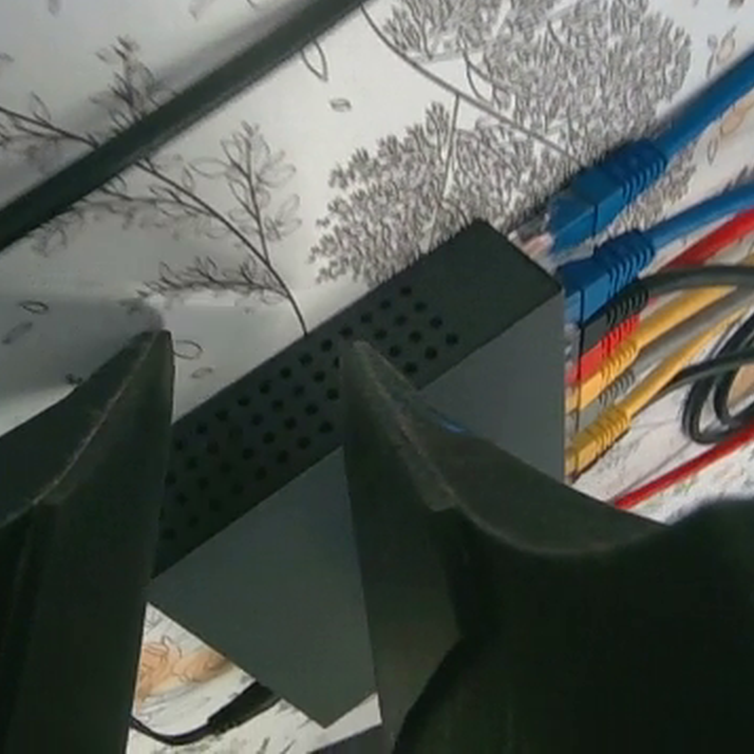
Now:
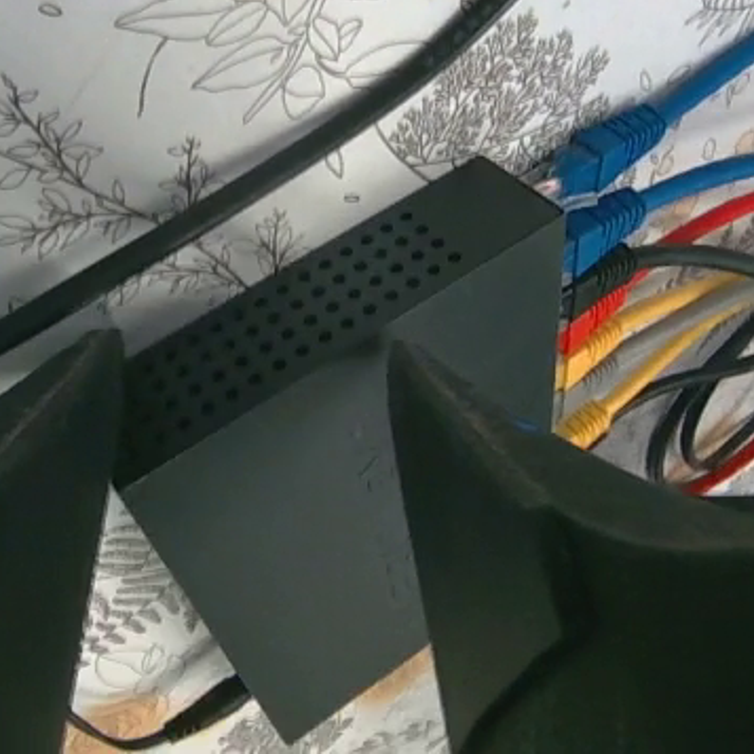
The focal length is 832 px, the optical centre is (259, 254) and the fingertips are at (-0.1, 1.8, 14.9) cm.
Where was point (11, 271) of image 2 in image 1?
out of view
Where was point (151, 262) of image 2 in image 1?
[90, 193]
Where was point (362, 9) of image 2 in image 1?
out of view
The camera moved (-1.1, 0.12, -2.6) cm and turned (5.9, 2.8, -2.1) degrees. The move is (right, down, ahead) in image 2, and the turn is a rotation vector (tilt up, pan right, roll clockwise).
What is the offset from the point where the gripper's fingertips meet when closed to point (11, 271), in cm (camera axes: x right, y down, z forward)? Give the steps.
In image 1: out of view, so can't triangulate
Estimated depth ≈ 13.3 cm
Right of the camera = (x - centre x) × depth / focal length = (11 - 259) × 13.3 / 832 = -4.0 cm
Down from the camera = (y - centre y) × depth / focal length = (271 - 254) × 13.3 / 832 = 0.3 cm
From the fingertips = (right, down, depth) - fingertips = (-4.0, 0.3, 13.3) - (-0.1, 1.8, 14.9) = (-3.9, -1.5, -1.6) cm
Between the fingers? no
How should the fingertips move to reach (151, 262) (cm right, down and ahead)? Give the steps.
In image 1: (90, 193)
Lens distortion: small
Corrected for the turn = (90, 193) rotated by (-5.9, -2.8, 2.1) degrees = (48, 272)
Shift in x = 48 - 151 = -103 px
Pixels from centre = 48 - 259 = -211 px
Depth = (focal length × move right - pixels from centre × move ahead) / shift = (832 × (-1.1) - (-211) × (-2.6)) / (-103) = (-915.2 - 548.6) / (-103) = -1463.8 / (-103) = 14.2 cm
Right of the camera = (x - centre x) × depth / focal length = (151 - 259) × 14.2 / 832 = -1.8 cm
Down from the camera = (y - centre y) × depth / focal length = (262 - 254) × 14.2 / 832 = 0.1 cm
From the fingertips = (right, down, depth) - fingertips = (-1.8, 0.1, 14.2) - (-0.1, 1.8, 14.9) = (-1.7, -1.7, -0.7) cm
Between the fingers? maybe
